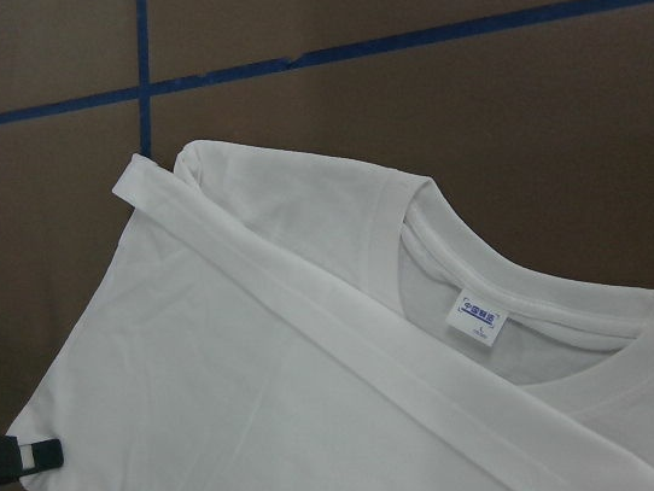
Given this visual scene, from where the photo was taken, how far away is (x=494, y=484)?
1.095 feet

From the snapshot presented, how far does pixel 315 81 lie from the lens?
386mm

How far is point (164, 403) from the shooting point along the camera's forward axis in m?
0.417

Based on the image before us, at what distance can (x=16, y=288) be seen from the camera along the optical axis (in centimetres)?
47.7

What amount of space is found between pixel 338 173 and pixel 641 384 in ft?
0.720

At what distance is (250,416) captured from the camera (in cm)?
39.3

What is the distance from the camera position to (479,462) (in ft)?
1.106

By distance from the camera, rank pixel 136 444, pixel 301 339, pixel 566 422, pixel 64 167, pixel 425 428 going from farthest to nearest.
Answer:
pixel 64 167 → pixel 136 444 → pixel 301 339 → pixel 425 428 → pixel 566 422

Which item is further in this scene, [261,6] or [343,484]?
[261,6]

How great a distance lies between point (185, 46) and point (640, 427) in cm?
39.7

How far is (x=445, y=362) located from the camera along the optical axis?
0.347m

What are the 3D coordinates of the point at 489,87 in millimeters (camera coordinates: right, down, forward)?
(101, -98, 346)

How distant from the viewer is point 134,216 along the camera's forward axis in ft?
1.415

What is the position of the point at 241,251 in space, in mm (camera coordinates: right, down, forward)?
(-61, 4, 400)

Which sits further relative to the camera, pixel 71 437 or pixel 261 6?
pixel 71 437

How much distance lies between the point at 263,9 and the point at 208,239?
17.2cm

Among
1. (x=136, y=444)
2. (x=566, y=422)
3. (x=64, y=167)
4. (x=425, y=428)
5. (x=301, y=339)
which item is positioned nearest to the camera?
(x=566, y=422)

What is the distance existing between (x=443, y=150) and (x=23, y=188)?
0.356 m

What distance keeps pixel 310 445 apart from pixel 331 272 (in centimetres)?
11.7

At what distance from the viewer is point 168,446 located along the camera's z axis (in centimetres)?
41.4

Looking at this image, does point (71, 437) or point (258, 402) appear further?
point (71, 437)

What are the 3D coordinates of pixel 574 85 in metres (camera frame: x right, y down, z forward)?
(0.147, -0.095, 0.329)

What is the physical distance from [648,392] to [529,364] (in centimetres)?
6.4
